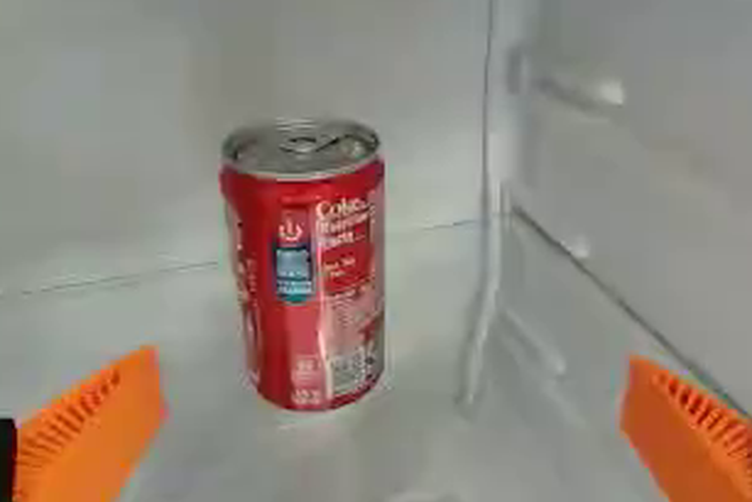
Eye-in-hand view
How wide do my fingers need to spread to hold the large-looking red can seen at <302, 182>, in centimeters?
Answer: 5.1cm
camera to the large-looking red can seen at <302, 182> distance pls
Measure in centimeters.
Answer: 18.2cm
